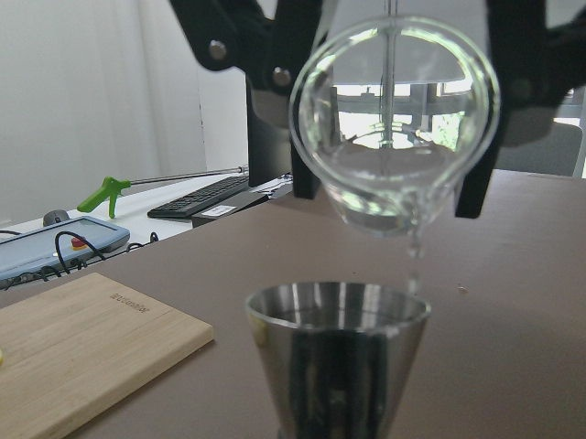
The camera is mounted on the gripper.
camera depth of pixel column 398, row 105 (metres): 0.109
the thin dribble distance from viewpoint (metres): 0.658
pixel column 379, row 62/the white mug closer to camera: white mug not visible
